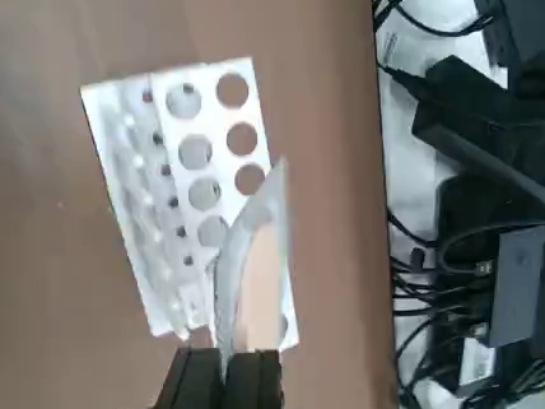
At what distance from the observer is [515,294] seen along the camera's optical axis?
21.42 inches

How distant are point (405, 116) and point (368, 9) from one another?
0.117 m

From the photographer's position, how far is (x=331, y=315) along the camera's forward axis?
524 millimetres

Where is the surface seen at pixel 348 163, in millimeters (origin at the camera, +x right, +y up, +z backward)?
(74, 40, -489)

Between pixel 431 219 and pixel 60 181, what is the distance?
399 millimetres

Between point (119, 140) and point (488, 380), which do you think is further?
point (488, 380)

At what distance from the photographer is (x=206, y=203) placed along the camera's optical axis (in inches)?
12.80

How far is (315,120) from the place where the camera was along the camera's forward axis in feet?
1.513

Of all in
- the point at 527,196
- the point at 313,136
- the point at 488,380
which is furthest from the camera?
the point at 488,380

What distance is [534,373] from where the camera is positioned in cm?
60.7

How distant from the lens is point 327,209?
0.490 meters

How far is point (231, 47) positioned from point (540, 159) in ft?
1.089

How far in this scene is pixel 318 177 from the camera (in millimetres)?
477

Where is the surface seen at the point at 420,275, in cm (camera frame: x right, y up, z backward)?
(16.7, -8.1, -55.6)

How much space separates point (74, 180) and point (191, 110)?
0.130 m

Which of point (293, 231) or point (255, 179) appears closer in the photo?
point (255, 179)

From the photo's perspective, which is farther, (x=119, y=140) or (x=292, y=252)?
(x=292, y=252)

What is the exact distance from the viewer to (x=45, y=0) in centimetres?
34.3

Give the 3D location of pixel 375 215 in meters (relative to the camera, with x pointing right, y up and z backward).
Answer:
(0.107, -0.012, -0.519)

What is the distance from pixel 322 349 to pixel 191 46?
1.102 ft

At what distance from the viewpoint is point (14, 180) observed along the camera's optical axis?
0.359 meters

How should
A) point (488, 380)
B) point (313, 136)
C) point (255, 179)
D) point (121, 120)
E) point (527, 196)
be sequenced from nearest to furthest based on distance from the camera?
point (255, 179) < point (121, 120) < point (313, 136) < point (527, 196) < point (488, 380)

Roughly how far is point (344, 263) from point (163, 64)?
267 mm
